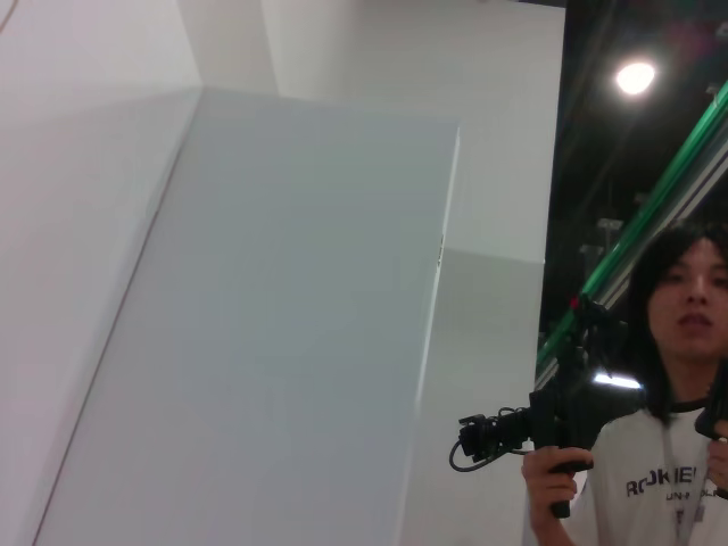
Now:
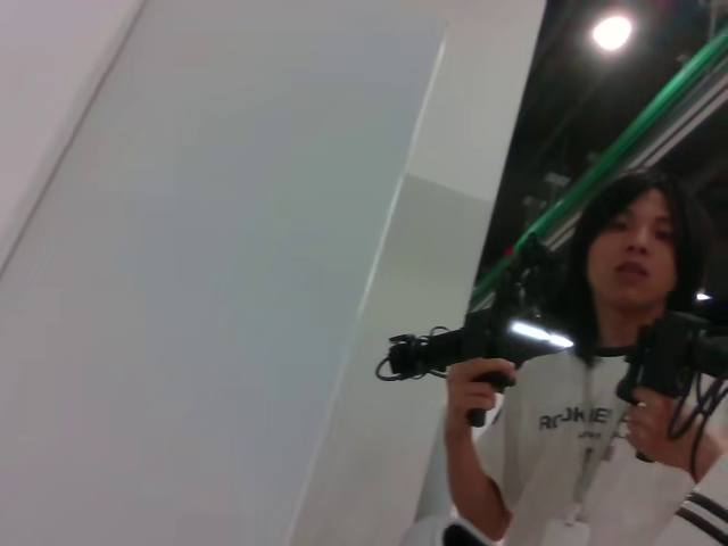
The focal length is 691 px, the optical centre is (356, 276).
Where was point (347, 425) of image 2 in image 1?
[432, 512]
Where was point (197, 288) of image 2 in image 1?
[261, 406]
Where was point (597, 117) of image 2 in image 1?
[638, 158]
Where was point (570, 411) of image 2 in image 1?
[654, 474]
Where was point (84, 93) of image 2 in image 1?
[140, 241]
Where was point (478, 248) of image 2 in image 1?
[535, 311]
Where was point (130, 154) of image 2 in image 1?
[186, 289]
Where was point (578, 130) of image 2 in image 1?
[621, 173]
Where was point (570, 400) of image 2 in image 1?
[652, 463]
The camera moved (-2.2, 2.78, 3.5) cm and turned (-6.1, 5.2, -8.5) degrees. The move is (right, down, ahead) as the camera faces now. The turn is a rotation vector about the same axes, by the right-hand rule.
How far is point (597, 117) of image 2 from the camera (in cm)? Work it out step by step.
In image 1: (638, 158)
Lens distortion: small
Corrected for the turn = (638, 158) rotated by (6.1, -5.2, 8.5) degrees = (592, 124)
Shift in y = 124 − 117 = 7 px, too small to triangulate
Depth ≈ 388.3 cm
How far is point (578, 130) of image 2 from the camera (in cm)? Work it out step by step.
In image 1: (621, 173)
Lens distortion: small
Corrected for the turn = (621, 173) rotated by (6.1, -5.2, 8.5) degrees = (573, 137)
Shift in y = 137 − 130 = 7 px, too small to triangulate
Depth ≈ 404.1 cm
